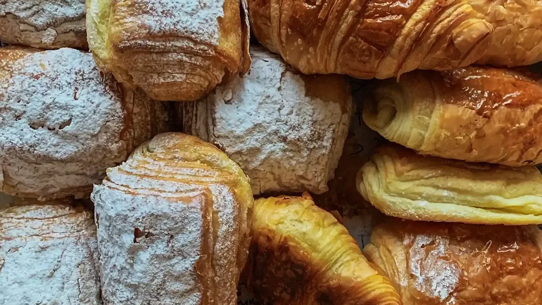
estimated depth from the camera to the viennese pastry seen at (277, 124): 15 in
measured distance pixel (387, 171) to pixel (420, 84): 2 in
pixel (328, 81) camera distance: 15 in
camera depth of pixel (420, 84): 15 in
